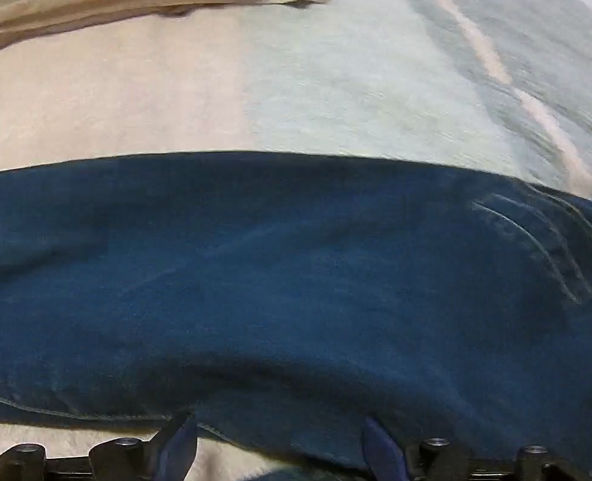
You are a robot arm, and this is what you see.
depth from camera for the bedspread at (137, 98)
15.3 inches.
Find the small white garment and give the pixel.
The camera can't see the small white garment from here.
Find the distance between the spot at (194, 183) and the camera.
11.8 inches.
distance the spot at (225, 35) and the spot at (449, 56)
9.4 inches.
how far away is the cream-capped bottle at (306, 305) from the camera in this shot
I can't answer that: there isn't a cream-capped bottle in the photo.
